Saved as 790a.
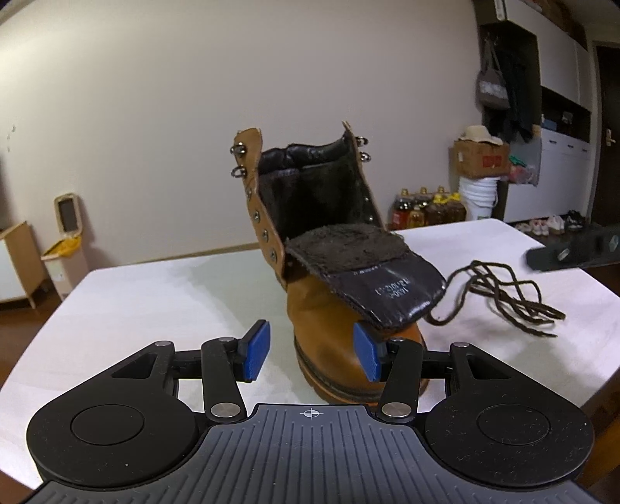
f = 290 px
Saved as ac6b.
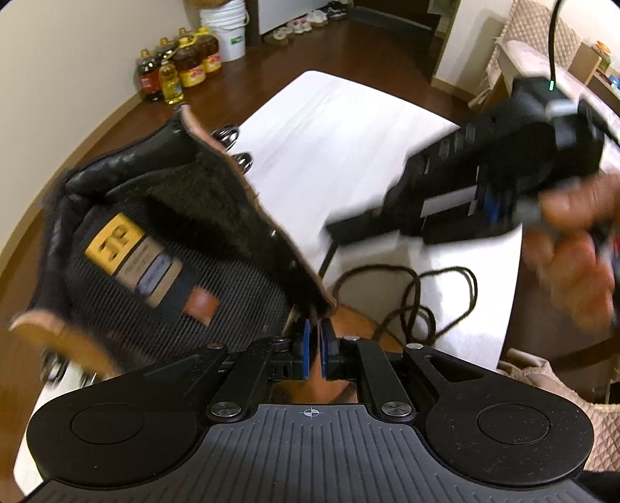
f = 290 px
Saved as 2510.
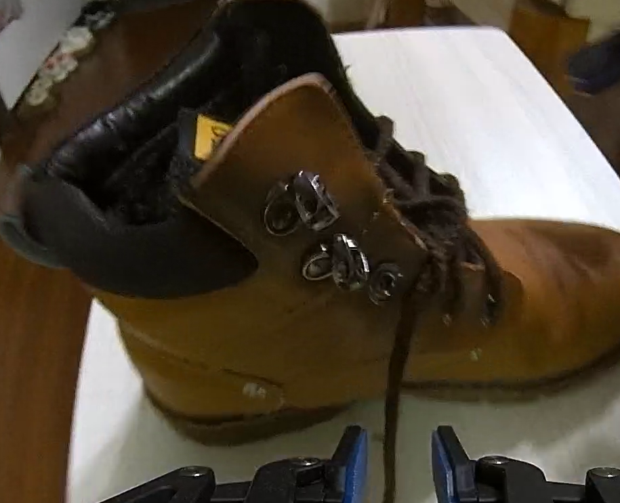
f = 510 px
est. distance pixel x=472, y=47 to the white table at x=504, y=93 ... 0.10 meters
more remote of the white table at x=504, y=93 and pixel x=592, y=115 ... Pixel x=592, y=115
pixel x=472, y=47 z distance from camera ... 0.48 meters
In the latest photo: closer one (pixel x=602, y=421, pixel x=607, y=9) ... Pixel x=602, y=421
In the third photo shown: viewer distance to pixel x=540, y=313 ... 0.19 meters
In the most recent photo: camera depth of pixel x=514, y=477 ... 0.08 meters
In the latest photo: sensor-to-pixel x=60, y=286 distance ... 1.26 meters
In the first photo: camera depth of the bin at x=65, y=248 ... 1.29 meters
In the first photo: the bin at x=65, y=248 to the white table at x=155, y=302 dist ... 1.64 meters
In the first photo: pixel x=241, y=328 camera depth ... 0.26 meters
